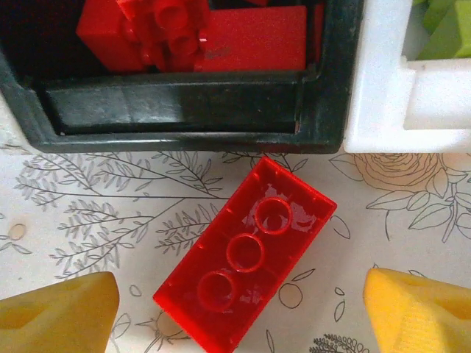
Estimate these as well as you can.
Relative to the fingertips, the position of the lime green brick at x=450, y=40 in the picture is higher.
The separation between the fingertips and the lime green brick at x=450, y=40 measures 11.3 cm.
